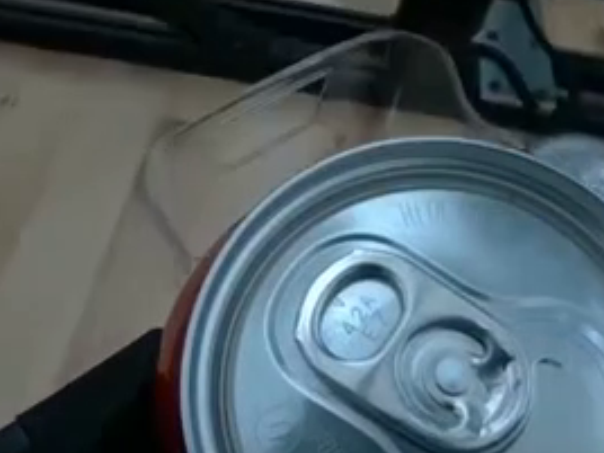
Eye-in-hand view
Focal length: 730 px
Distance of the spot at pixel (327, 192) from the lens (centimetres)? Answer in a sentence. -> From the lens, the spot at pixel (327, 192) is about 8.2 cm away.
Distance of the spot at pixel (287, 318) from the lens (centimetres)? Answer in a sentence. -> From the lens, the spot at pixel (287, 318) is about 7.8 cm away.
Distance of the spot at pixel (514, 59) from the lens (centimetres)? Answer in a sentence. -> From the lens, the spot at pixel (514, 59) is about 48.7 cm away.
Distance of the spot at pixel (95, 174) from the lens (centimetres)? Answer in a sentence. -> From the lens, the spot at pixel (95, 174) is about 41.9 cm away.
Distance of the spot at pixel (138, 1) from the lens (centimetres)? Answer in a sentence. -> From the lens, the spot at pixel (138, 1) is about 49.5 cm away.
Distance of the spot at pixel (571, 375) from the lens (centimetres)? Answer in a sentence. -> From the lens, the spot at pixel (571, 375) is about 7.6 cm away.
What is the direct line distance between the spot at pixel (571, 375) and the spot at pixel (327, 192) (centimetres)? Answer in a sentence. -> In the real scene, the spot at pixel (571, 375) and the spot at pixel (327, 192) are separated by 3.3 cm, point to point.
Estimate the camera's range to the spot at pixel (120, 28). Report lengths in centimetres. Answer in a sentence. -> The spot at pixel (120, 28) lies at roughly 48.4 cm from the camera.
